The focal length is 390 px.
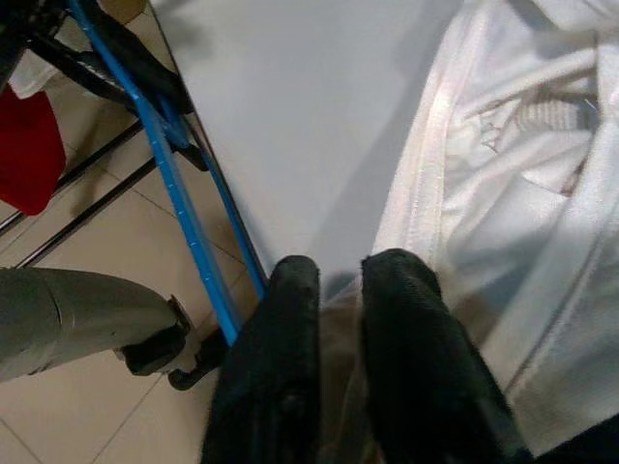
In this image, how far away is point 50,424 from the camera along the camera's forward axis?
83.0 cm

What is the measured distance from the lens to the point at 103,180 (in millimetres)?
1077

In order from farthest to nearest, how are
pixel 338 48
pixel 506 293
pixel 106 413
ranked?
pixel 106 413, pixel 338 48, pixel 506 293

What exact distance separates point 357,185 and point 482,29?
9.2cm

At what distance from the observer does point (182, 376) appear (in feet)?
2.530

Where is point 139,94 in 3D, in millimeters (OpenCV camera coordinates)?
(-72, -56, 167)

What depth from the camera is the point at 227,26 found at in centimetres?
22.1

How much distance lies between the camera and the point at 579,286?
0.300ft

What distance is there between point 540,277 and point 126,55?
18.6 cm

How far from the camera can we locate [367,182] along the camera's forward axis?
16.0 centimetres

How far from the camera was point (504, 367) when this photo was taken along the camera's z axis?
88 millimetres

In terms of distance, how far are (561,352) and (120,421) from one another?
93.1 cm

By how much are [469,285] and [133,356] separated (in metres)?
0.503

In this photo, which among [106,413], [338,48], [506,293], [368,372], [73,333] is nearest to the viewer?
[368,372]

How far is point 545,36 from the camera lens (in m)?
0.154

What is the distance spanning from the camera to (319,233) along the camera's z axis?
152 millimetres

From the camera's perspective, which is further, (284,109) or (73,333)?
(73,333)

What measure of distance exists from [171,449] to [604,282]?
87.6 centimetres

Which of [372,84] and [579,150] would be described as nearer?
[579,150]

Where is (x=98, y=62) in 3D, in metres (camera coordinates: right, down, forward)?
(-0.091, -0.071, 0.169)

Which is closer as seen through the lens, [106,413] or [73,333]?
[73,333]

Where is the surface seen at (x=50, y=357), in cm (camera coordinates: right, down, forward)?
(-23.8, 12.1, 36.1)
